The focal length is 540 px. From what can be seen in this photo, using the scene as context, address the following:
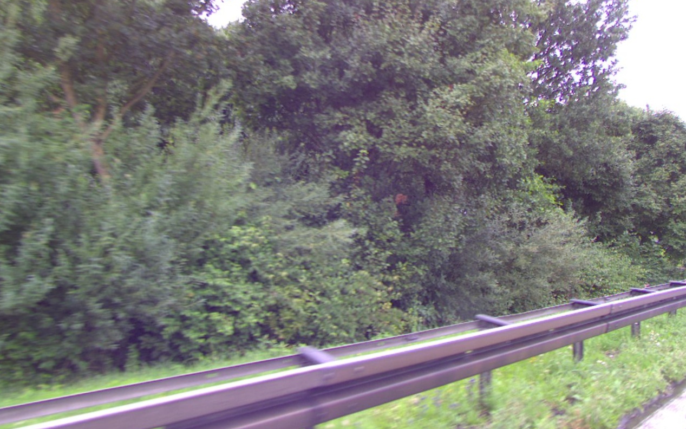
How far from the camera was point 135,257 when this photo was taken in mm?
6080

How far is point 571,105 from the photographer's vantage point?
53.6 ft

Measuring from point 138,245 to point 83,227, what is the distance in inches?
37.5

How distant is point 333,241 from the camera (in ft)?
31.6

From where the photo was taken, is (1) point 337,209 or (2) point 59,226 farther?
(1) point 337,209

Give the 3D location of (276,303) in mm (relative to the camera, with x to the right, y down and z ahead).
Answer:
(-1080, 1378, 8551)

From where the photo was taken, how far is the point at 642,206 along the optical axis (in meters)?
21.8

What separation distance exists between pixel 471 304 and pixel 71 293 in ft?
31.5

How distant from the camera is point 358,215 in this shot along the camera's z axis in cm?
1043

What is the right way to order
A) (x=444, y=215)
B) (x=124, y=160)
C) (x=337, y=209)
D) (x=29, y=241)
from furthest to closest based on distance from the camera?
(x=444, y=215) > (x=337, y=209) > (x=124, y=160) > (x=29, y=241)

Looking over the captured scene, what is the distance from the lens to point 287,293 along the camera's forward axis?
8.39m

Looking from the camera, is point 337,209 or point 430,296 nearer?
point 337,209

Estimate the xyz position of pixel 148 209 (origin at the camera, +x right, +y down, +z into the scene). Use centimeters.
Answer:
(-251, -6, 674)

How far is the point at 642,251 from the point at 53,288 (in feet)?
68.0

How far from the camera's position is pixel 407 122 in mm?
10229

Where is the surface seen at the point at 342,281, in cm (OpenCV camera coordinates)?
(-2, 116, 962)

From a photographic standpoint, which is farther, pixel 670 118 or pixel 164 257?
pixel 670 118

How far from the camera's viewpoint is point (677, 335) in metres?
7.11

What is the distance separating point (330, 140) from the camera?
10708 millimetres

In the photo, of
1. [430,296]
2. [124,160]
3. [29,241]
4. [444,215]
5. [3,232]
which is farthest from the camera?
[430,296]

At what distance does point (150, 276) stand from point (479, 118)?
7385 millimetres

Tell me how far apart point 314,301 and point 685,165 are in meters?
20.9

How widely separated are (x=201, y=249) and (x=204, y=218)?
46 cm
